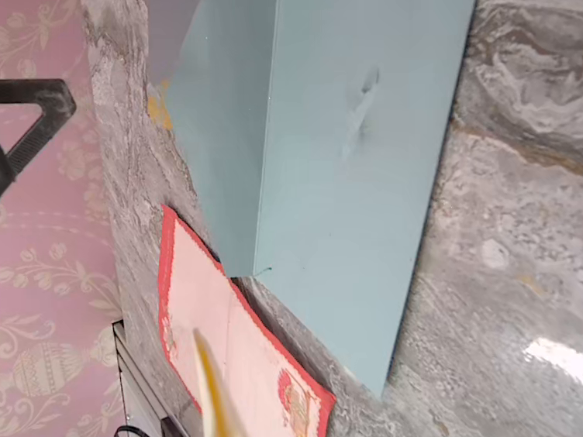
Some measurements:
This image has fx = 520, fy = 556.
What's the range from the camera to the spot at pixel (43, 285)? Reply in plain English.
Seen from the camera, the spot at pixel (43, 285) lies at a depth of 0.696 m.
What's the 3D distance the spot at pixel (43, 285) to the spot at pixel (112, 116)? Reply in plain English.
Between the spot at pixel (43, 285) and the spot at pixel (112, 116), the distance is 0.282 m.
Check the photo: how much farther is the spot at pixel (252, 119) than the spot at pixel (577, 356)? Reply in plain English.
Relative to the spot at pixel (577, 356), the spot at pixel (252, 119) is further back by 0.111 m.
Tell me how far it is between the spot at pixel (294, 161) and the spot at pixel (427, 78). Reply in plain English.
Taking depth into account, the spot at pixel (294, 161) and the spot at pixel (427, 78) are 0.097 m apart.
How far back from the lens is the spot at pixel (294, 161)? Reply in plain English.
The camera is separated from the spot at pixel (294, 161) by 0.289 m.
